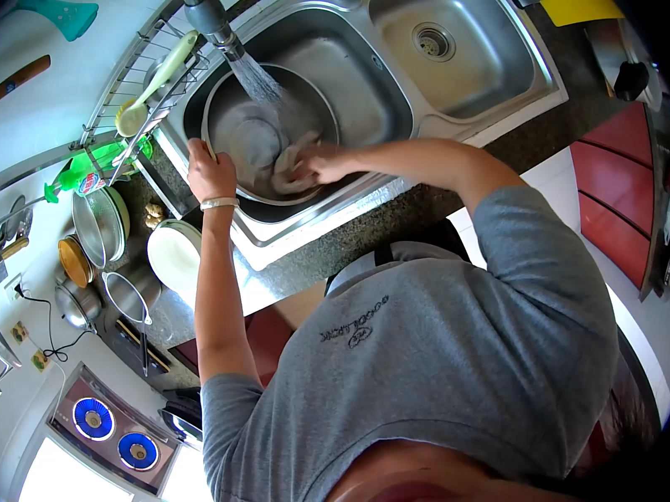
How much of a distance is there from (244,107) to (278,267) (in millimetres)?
370

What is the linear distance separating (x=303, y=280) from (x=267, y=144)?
321 mm

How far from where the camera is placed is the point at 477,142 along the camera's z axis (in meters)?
0.39

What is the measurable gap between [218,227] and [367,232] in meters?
0.28

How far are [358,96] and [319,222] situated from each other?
12.03 inches

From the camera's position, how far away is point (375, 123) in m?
0.54

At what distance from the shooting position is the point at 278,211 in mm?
499

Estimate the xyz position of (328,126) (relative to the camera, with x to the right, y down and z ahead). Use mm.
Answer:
(-10, -286, 541)

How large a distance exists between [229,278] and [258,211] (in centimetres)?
19.9

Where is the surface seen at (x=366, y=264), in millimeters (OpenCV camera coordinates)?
(57, 25, 456)

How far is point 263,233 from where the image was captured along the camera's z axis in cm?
51.8

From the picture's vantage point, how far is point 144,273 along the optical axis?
579 mm

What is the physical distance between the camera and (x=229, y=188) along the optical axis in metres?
0.34

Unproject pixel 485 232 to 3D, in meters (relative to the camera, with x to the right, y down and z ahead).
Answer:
(0.150, -0.019, 0.222)

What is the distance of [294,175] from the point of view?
52.2 centimetres

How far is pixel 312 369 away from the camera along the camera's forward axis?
235 millimetres

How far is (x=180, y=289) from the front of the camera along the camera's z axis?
1.741 ft
